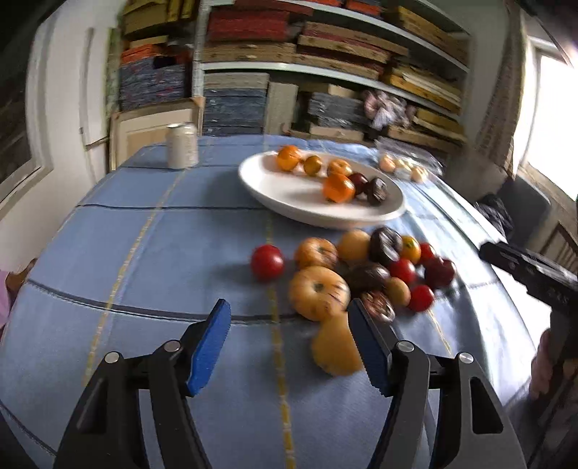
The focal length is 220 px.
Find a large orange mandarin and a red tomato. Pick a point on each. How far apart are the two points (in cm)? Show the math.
Large orange mandarin: pixel (338, 186), depth ≈ 29.3 cm
Red tomato: pixel (267, 262), depth ≈ 19.0 cm
Offset in the image plane ≈ 12.9 cm
Depth offset = 29.3 - 19.0 = 10.3 cm
Straight-line distance = √(offset in the image plane² + depth offset²) = √(12.9² + 10.3²) = 16.5 cm
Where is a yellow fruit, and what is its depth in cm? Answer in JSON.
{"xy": [334, 349], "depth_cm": 12.8}
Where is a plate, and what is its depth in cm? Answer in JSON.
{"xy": [293, 194], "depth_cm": 32.7}
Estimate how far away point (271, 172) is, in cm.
37.3
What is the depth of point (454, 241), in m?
0.300
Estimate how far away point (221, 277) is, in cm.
20.0
